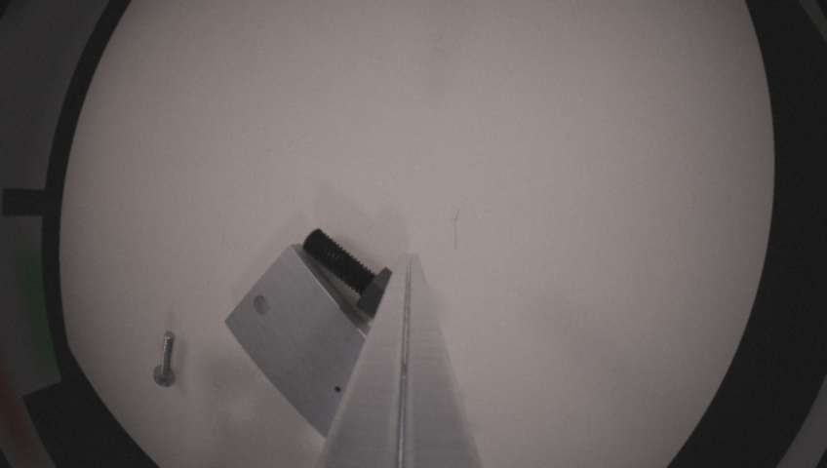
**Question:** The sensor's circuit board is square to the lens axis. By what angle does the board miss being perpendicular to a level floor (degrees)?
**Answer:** Approx. 83 deg.

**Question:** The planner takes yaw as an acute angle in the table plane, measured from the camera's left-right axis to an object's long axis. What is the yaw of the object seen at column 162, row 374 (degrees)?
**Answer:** Approx. 58 deg.

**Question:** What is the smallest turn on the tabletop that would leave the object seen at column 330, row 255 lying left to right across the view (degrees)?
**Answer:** Approx. 36 deg.

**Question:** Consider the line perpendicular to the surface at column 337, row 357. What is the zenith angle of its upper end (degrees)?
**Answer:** Approx. 0 deg.

